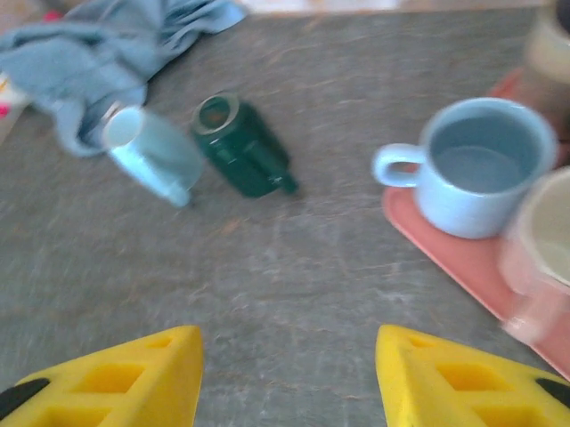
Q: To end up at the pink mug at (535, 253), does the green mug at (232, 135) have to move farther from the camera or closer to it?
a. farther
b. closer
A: b
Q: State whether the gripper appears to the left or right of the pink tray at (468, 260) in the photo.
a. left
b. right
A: a
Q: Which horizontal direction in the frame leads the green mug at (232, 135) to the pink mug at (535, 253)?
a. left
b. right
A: b
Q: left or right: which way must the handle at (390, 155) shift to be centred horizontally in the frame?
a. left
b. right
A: a
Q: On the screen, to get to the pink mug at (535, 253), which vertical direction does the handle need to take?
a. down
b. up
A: a
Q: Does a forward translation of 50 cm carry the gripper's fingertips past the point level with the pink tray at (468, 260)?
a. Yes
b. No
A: a
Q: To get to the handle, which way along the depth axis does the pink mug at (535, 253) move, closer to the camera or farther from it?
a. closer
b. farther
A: b
